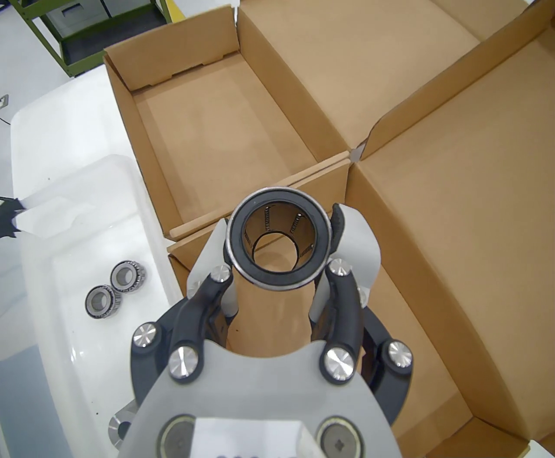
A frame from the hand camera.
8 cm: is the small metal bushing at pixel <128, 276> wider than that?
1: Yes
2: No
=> 2
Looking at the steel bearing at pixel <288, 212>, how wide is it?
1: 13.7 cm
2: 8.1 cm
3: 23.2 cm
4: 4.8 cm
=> 4
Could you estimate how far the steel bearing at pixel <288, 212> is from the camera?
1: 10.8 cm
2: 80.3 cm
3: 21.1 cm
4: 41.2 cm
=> 1
